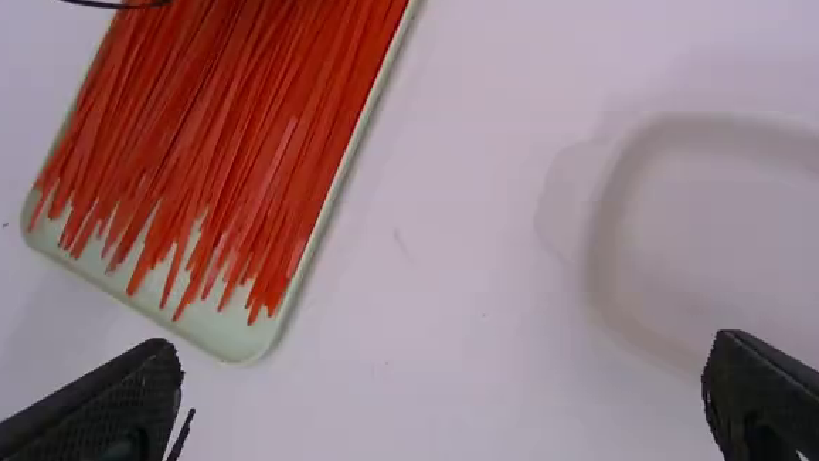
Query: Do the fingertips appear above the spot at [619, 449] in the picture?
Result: Yes
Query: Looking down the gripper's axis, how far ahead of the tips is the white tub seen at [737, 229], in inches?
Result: 7.5 in
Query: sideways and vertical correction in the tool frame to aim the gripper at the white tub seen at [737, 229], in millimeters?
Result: Right 163 mm, down 94 mm
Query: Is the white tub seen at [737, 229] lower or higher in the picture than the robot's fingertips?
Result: Higher
